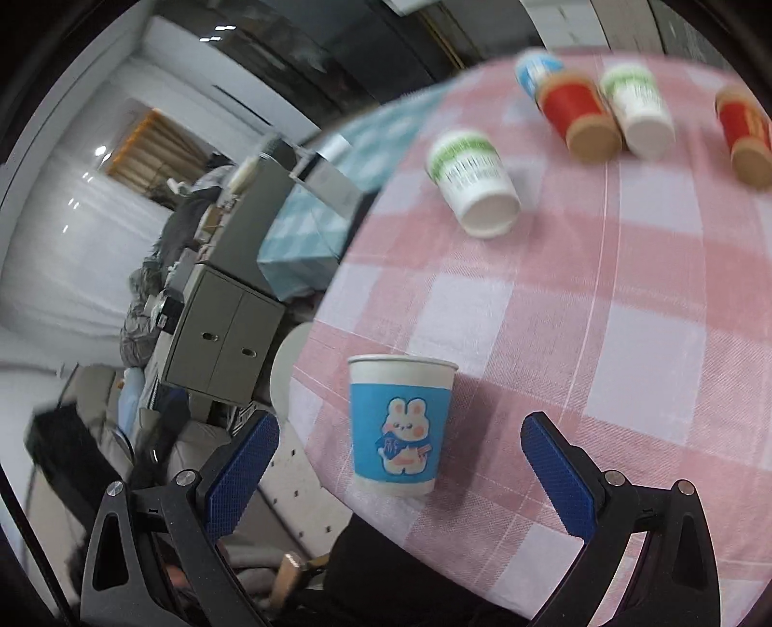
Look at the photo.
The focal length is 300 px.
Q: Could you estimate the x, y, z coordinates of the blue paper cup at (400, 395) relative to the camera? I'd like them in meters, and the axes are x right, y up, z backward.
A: (0.001, -0.034, -0.163)
